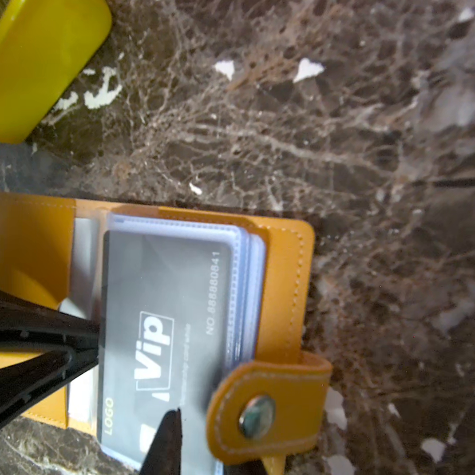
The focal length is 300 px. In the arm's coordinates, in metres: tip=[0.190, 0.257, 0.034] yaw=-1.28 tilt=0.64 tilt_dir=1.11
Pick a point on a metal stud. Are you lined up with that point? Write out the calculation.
Metal stud: at (256, 417)
Spot straight below the gripper: (211, 409)
Gap right in the picture ≈ 0.019 m
Gap up in the picture ≈ 0.008 m (measured in the arm's xy plane; from this camera angle, the point appears below the landing spot)
Picture right, in the arm's axes = (cos(yaw), sin(yaw)) = (cos(-1.28), sin(-1.28)) = (0.287, -0.958)
Picture up, in the arm's axes = (-sin(yaw), cos(yaw)) = (0.958, 0.287)
Move = gap right * picture right + gap up * picture up = 0.019 * (0.287, -0.958) + 0.008 * (0.958, 0.287) = (0.013, -0.016) m
Target = tip + move = (0.190, 0.257) + (0.013, -0.016) = (0.203, 0.241) m
Distance to move = sqrt(0.013^2 + (-0.016)^2) = 0.021 m
Lined up (within 0.02 m)? 0.021 >= 0.02, so no
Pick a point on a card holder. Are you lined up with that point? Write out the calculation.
Card holder: at (12, 255)
Spot straight below the gripper: (211, 409)
Gap right in the picture ≈ -0.103 m
Gap up in the picture ≈ 0.049 m
Picture right, in the arm's axes = (cos(yaw), sin(yaw)) = (cos(-1.28), sin(-1.28)) = (0.287, -0.958)
Picture up, in the arm's axes = (-sin(yaw), cos(yaw)) = (0.958, 0.287)
Move = gap right * picture right + gap up * picture up = -0.103 * (0.287, -0.958) + 0.049 * (0.958, 0.287) = (0.017, 0.113) m
Target = tip + move = (0.190, 0.257) + (0.017, 0.113) = (0.207, 0.370) m
Distance to move = sqrt(0.017^2 + 0.113^2) = 0.114 m
Lined up (within 0.02 m)? 0.114 >= 0.02, so no
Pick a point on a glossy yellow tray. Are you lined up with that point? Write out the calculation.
Glossy yellow tray: at (34, 80)
Spot straight below the gripper: (211, 409)
Gap right in the picture ≈ -0.074 m
Gap up in the picture ≈ 0.116 m
Picture right, in the arm's axes = (cos(yaw), sin(yaw)) = (cos(-1.28), sin(-1.28)) = (0.287, -0.958)
Picture up, in the arm's axes = (-sin(yaw), cos(yaw)) = (0.958, 0.287)
Move = gap right * picture right + gap up * picture up = -0.074 * (0.287, -0.958) + 0.116 * (0.958, 0.287) = (0.090, 0.104) m
Target = tip + move = (0.190, 0.257) + (0.090, 0.104) = (0.280, 0.361) m
Distance to move = sqrt(0.090^2 + 0.104^2) = 0.138 m
Lined up (within 0.02 m)? 0.138 >= 0.02, so no
